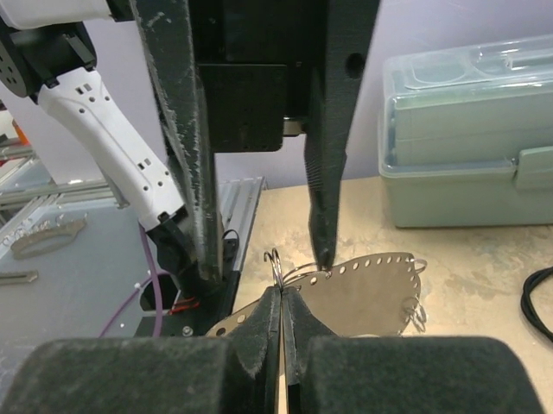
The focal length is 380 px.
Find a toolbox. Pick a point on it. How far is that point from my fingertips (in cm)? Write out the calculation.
Where the fingertips would meet: pixel (282, 278), depth: about 14.8 cm
Toolbox: pixel (512, 120), depth: about 45.0 cm
Forward = object depth - fingertip depth = 45.0 - 14.8 = 30.2 cm
Right of the fingertips: about 27.5 cm
Down from the fingertips: about -13.7 cm
Straight-line distance = sqrt(forward^2 + right^2 + down^2) = sqrt(30.2^2 + 27.5^2 + (-13.7)^2) = 43.1 cm
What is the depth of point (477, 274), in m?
0.49
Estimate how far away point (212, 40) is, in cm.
15.1
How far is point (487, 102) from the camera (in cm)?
44.5
